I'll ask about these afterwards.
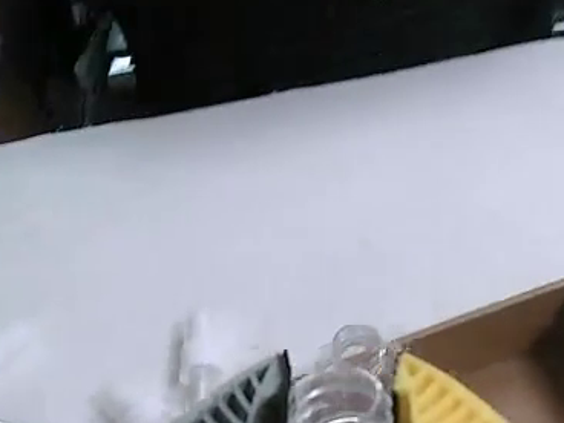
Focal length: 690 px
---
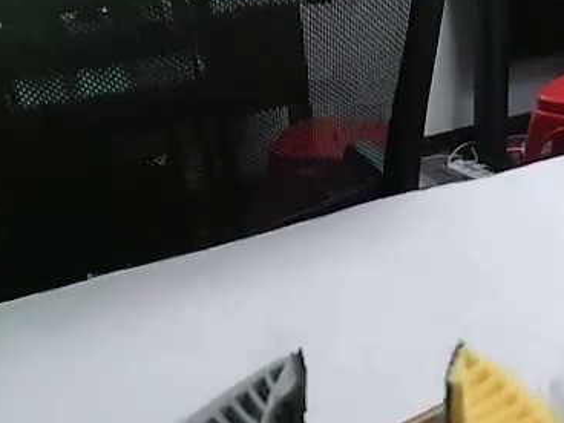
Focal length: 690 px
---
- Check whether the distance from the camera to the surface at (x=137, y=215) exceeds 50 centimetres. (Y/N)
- Y.
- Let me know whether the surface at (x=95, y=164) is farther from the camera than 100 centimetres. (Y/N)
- N.
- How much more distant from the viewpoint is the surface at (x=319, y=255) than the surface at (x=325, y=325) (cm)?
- Approx. 7.5 centimetres.
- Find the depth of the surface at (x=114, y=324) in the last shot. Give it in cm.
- Approx. 46.9 centimetres.
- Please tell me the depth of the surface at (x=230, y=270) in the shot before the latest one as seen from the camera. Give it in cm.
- Approx. 43.2 centimetres.
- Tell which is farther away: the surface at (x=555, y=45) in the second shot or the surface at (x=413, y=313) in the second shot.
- The surface at (x=555, y=45) in the second shot.
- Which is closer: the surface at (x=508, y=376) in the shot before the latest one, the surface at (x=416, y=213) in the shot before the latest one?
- The surface at (x=508, y=376) in the shot before the latest one.
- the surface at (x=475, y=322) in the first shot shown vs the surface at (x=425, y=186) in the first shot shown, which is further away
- The surface at (x=425, y=186) in the first shot shown.
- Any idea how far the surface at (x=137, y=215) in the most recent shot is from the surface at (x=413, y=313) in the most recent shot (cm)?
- Approx. 31.6 centimetres.
